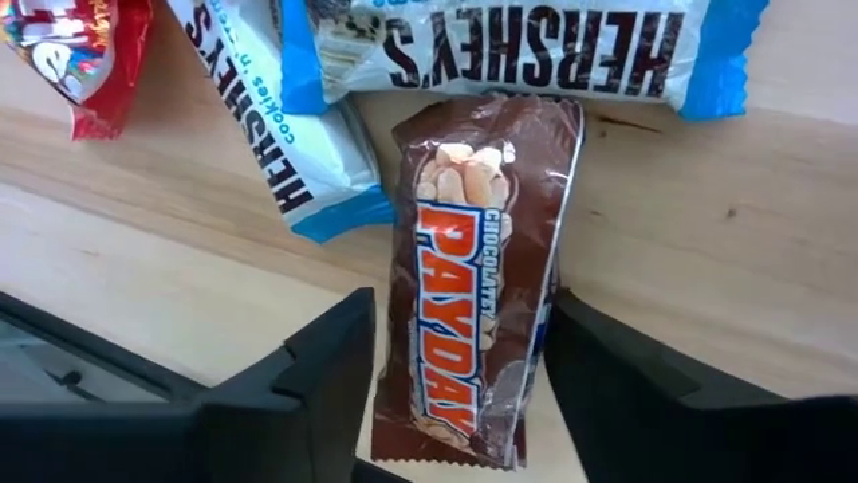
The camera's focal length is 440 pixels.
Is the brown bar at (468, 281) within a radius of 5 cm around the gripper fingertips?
yes

